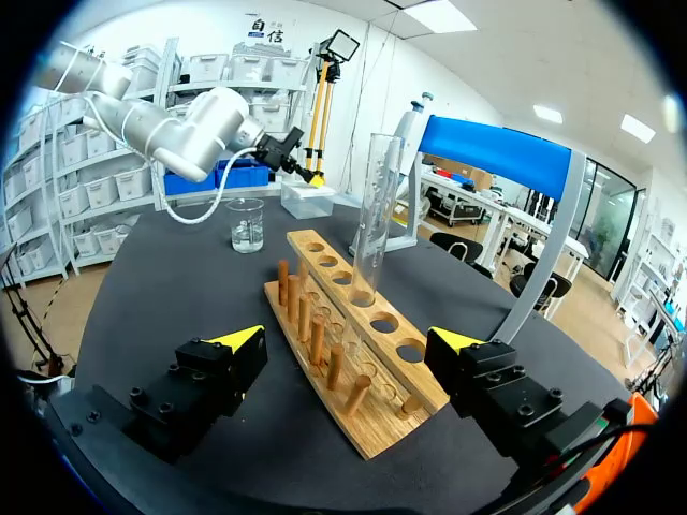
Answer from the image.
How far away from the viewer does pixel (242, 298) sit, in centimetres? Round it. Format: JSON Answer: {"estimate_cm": 27}
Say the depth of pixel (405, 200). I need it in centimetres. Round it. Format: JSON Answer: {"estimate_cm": 319}
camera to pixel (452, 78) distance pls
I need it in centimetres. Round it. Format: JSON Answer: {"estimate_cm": 274}
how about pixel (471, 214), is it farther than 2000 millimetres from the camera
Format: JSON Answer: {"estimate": true}
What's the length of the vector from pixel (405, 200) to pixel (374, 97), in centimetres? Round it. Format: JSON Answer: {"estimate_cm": 153}
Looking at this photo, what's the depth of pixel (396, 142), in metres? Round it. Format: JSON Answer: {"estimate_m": 0.12}
